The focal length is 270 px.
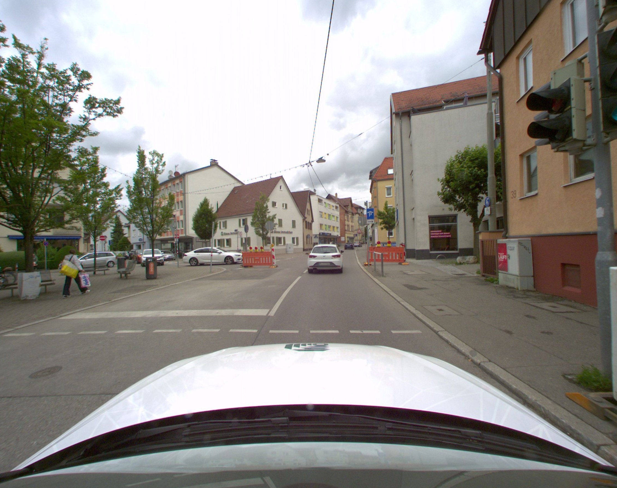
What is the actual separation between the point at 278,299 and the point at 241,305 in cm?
104

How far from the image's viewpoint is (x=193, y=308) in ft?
20.9

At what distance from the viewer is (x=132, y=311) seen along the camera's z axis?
6268 millimetres

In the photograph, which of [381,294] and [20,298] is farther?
[20,298]

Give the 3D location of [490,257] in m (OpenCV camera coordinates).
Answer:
(6.70, 0.49, 10.01)

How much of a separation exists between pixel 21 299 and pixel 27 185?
380 cm

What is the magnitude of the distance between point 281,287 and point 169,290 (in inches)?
158

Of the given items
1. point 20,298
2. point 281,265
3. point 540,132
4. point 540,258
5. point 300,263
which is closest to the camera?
point 540,132

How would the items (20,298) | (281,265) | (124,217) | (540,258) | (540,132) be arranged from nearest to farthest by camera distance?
1. (540,132)
2. (540,258)
3. (20,298)
4. (124,217)
5. (281,265)

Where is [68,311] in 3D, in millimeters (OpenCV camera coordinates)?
(-5781, 1611, 6300)

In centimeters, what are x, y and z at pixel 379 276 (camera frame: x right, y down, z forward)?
(287, 132, 1096)

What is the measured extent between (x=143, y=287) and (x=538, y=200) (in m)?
13.1

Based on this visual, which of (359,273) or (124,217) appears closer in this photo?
(359,273)

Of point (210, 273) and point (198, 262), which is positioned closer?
point (210, 273)

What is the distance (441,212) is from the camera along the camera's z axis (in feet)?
61.0

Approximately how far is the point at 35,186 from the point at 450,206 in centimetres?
2083

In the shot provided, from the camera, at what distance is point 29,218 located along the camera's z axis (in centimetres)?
803

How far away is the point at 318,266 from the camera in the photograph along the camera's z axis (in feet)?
41.2

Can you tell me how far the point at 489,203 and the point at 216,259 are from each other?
58.8 feet

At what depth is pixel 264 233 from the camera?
34558 millimetres

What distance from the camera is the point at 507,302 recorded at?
6.00m

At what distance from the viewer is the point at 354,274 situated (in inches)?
490

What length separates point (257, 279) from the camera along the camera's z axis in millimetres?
11461
